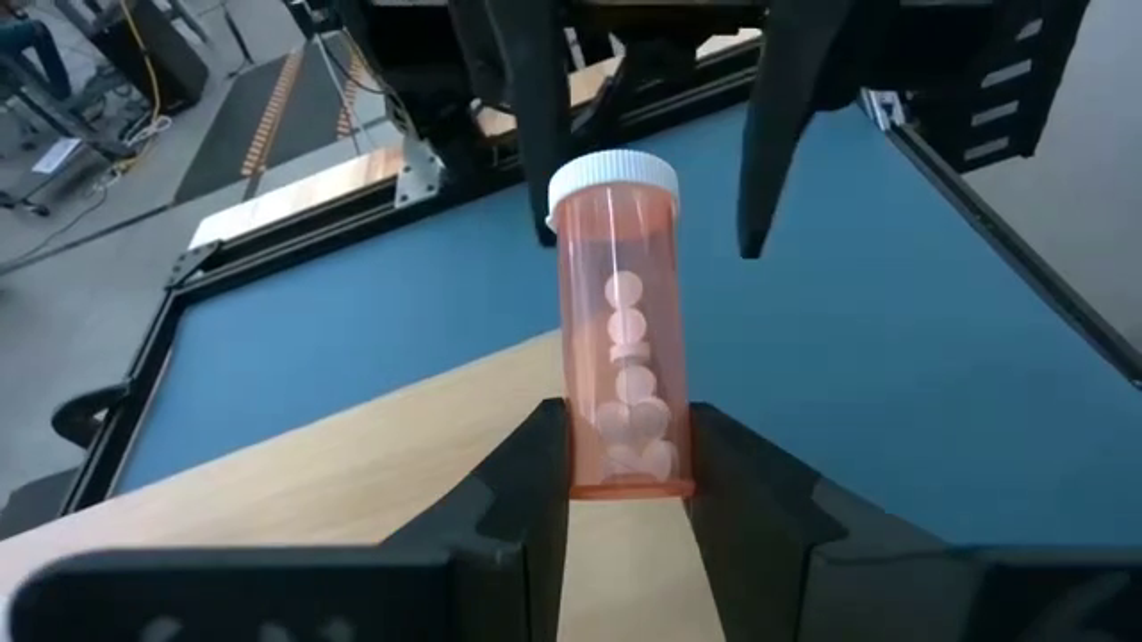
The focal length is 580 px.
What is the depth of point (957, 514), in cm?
28.8
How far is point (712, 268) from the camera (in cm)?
43.9
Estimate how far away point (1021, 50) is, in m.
0.541
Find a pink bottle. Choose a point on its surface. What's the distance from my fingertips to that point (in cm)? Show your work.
Where the fingertips would meet: at (629, 427), depth ≈ 11.0 cm
Pink bottle: at (612, 193), depth ≈ 10.7 cm
Ahead = object depth − fingertip depth = 10.7 − 11.0 = -0.3 cm
Right of the fingertips ≈ -0.3 cm
Down from the fingertips ≈ -4.4 cm
Straight-line distance = √(ahead² + right² + down²) = √((-0.3)² + (-0.3)² + (-4.4)²) = 4.4 cm
